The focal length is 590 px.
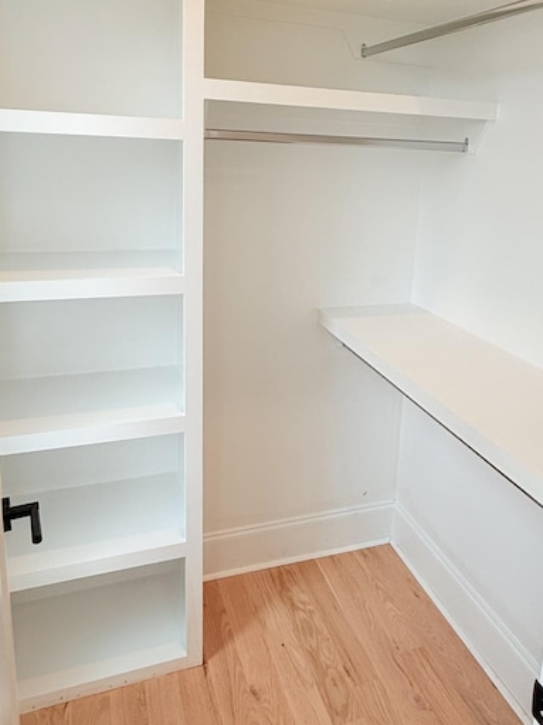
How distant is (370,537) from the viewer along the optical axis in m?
2.48

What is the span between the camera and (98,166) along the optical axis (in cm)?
168

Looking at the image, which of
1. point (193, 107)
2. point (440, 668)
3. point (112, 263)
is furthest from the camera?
point (440, 668)

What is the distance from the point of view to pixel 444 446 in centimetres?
208

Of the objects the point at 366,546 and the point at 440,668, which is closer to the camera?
the point at 440,668

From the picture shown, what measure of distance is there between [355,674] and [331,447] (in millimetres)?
718

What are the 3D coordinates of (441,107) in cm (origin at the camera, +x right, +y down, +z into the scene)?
(47, -71, 154)

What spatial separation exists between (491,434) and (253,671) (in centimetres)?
114

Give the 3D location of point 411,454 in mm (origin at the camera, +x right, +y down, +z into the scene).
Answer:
(547, 344, 2325)

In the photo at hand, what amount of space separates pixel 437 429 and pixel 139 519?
1.02m

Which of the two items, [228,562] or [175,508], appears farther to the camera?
[228,562]

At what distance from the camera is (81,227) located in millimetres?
1727

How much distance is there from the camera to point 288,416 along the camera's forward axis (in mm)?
2197

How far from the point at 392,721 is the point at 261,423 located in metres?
0.94

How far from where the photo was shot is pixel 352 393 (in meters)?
2.24

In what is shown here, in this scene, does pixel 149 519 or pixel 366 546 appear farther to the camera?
pixel 366 546

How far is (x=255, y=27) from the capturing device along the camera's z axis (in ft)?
5.47

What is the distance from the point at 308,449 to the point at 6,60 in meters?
1.58

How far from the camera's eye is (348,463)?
235cm

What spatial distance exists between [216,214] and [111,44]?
1.85 feet

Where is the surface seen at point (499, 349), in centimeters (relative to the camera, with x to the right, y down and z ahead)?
(68, -4, 171)

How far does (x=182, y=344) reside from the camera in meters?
1.67

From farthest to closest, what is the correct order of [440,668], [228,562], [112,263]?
[228,562] → [440,668] → [112,263]
